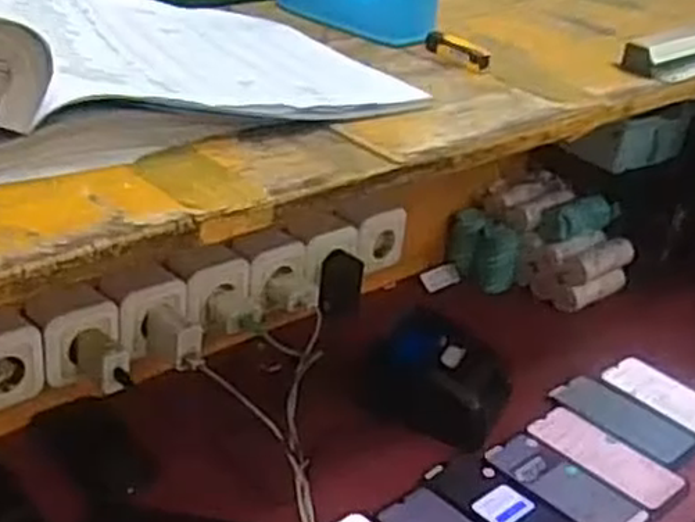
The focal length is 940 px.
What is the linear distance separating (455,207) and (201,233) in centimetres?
85.7

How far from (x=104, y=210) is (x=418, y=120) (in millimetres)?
242

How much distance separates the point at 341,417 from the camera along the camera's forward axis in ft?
3.252

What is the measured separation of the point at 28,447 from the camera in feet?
3.204

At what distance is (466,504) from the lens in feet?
3.005

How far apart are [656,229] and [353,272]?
20.28 inches

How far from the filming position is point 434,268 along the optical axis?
4.243 feet

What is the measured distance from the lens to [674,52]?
2.524ft

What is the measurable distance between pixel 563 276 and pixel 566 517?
43.2cm

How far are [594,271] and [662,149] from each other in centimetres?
21.4

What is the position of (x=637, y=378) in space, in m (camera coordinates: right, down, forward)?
(0.346, 0.141, 1.140)

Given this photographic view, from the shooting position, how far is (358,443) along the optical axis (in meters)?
0.969

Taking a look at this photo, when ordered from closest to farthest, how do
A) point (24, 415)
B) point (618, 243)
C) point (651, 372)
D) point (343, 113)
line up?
point (343, 113), point (24, 415), point (651, 372), point (618, 243)

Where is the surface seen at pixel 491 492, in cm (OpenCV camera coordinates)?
(14.4, 23.2, 94.2)

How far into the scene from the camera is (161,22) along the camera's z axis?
67.9 cm

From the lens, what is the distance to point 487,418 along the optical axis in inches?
39.47

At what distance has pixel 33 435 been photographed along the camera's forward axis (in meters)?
0.978

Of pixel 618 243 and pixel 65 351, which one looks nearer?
pixel 65 351

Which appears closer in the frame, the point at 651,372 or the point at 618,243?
the point at 651,372

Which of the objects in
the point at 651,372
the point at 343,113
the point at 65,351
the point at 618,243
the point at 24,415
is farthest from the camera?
the point at 618,243

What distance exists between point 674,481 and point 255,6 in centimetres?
63.6

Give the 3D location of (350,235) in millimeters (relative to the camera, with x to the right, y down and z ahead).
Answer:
(2, -30, 1114)
